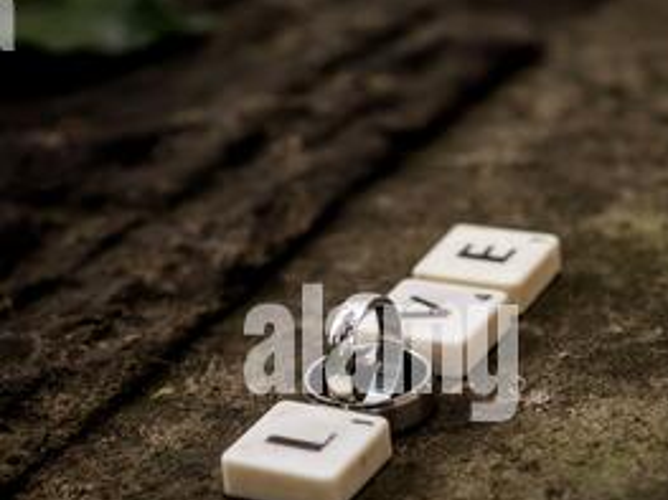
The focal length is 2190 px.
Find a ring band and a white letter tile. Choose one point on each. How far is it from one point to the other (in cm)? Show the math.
Ring band: at (392, 404), depth ≈ 32.2 cm
White letter tile: at (306, 458), depth ≈ 30.6 cm
Gap in the image plane ≈ 1.4 cm
Depth gap = 32.2 - 30.6 = 1.6 cm
Distance = √(gap in the image plane² + depth gap²) = √(1.4² + 1.6²) = 2.1 cm
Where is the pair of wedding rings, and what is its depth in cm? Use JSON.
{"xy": [372, 364], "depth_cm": 32.5}
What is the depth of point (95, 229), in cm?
38.3
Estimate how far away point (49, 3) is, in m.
0.464
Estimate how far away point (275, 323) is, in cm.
35.9
